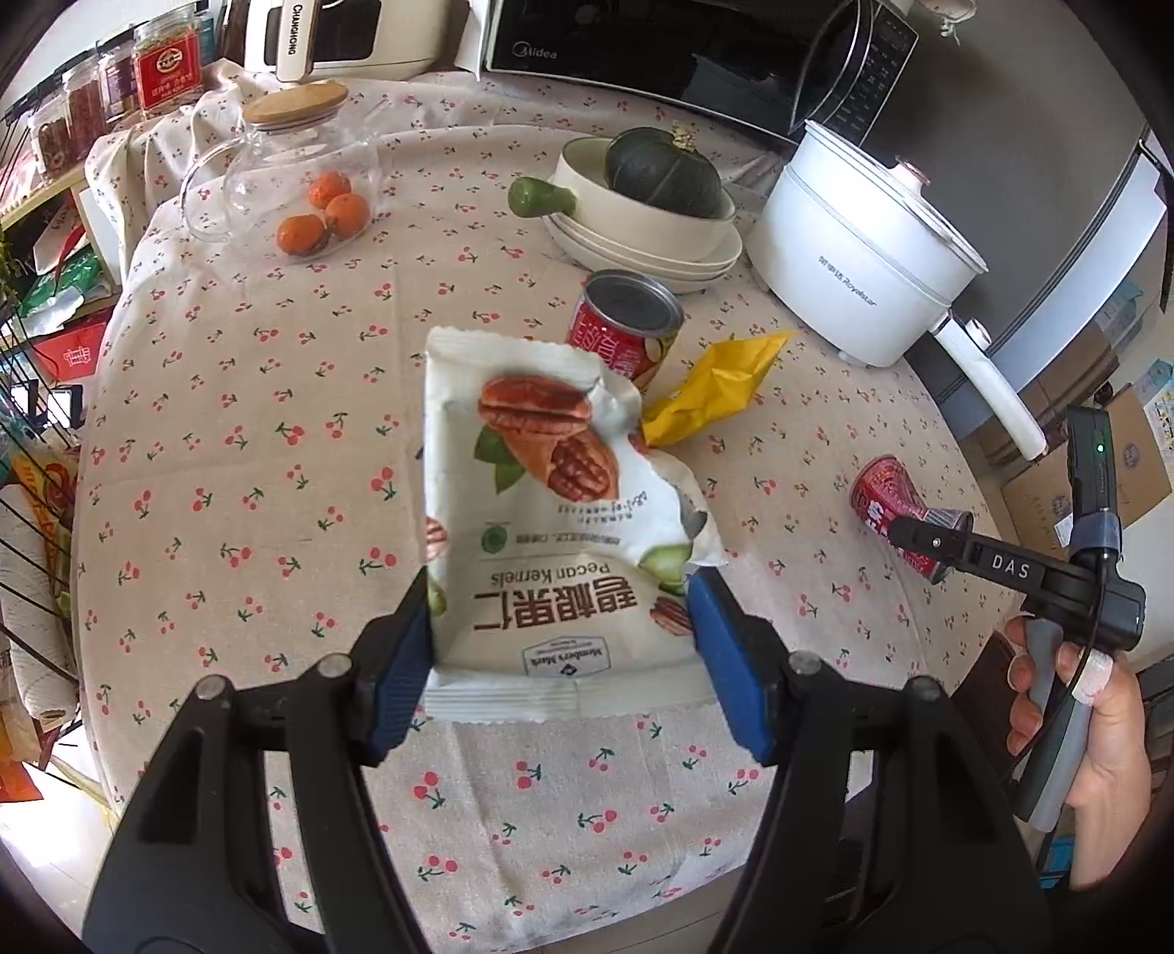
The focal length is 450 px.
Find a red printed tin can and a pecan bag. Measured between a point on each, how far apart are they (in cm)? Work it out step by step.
Red printed tin can: at (629, 319), depth ≈ 19.5 cm
Pecan bag: at (564, 534), depth ≈ 11.5 cm
Difference in the image plane ≈ 8.8 cm
Depth difference = 19.5 - 11.5 = 8.0 cm
Total distance = √(difference in the image plane² + depth difference²) = √(8.8² + 8.0²) = 11.9 cm
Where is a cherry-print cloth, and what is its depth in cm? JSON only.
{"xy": [250, 494], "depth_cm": 19.3}
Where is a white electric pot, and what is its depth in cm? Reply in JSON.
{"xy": [850, 243], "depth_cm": 29.1}
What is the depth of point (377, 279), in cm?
28.6
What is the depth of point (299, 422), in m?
0.219
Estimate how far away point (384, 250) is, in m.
0.303
